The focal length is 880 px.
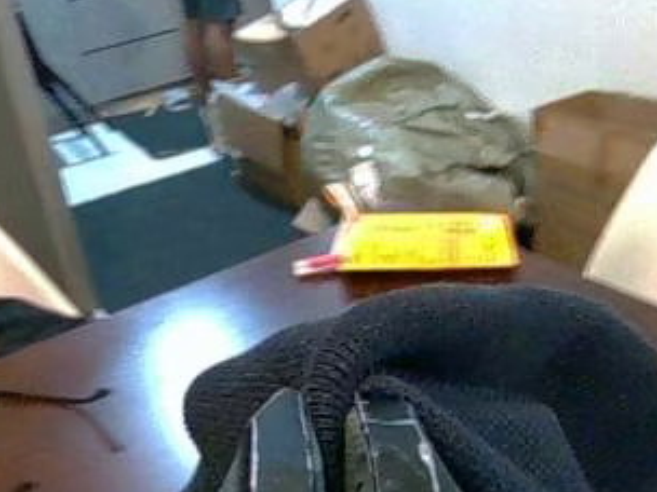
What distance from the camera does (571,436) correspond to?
0.445 feet

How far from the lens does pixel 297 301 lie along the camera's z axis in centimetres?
68.9

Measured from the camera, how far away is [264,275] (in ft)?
2.417

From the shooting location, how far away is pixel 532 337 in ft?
0.436

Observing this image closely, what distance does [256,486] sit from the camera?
81mm

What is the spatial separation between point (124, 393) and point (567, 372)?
0.498 meters

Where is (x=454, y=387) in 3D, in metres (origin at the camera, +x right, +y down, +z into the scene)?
(0.017, 0.020, 0.123)

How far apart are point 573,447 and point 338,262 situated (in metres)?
0.584

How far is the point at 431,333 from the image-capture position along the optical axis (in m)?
0.120

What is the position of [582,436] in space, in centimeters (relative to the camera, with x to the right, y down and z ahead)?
(3.9, 2.9, 13.7)

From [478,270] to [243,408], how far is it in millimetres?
579

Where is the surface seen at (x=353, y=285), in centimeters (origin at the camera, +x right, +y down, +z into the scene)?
(1.8, 3.2, 69.9)

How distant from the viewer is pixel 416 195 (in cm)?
175.3

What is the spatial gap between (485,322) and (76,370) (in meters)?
0.552

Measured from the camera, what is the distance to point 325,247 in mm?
762

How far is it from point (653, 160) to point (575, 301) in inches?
26.71

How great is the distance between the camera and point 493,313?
0.423 feet
